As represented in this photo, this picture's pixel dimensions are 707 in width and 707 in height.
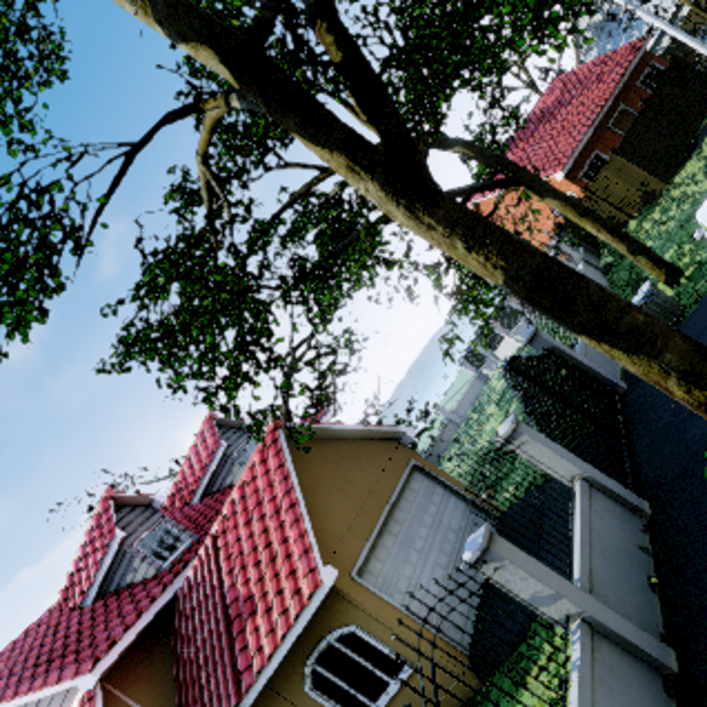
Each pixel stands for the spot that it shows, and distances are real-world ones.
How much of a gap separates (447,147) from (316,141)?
1300 centimetres

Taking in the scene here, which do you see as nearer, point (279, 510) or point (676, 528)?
point (676, 528)

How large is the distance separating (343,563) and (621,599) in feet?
19.8

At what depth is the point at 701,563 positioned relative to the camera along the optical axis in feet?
26.9

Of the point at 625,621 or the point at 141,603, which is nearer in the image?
the point at 625,621

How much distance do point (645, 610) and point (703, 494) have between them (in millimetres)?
1905

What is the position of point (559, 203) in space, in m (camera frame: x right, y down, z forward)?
(5.18, -3.73, 17.99)

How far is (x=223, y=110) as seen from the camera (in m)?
8.88

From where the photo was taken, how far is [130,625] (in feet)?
53.6

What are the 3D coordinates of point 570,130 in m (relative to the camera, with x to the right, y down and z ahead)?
(10.80, -11.02, 35.74)

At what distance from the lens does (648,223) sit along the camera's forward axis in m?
27.4

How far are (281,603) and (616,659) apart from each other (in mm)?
7103

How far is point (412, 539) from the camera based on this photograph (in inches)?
590

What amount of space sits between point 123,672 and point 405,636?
7366mm

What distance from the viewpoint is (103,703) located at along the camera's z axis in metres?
15.0

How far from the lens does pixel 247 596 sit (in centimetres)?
1407

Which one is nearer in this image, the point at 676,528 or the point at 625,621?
the point at 625,621

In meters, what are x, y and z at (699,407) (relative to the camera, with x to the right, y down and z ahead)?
(3.20, 0.52, 6.52)

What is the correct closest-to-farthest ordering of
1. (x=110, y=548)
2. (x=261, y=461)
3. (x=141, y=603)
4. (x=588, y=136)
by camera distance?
(x=261, y=461) < (x=141, y=603) < (x=110, y=548) < (x=588, y=136)

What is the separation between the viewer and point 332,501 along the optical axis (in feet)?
47.7

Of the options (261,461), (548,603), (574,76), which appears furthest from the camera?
(574,76)

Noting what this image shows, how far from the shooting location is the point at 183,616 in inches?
659

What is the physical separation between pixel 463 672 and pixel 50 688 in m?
9.22
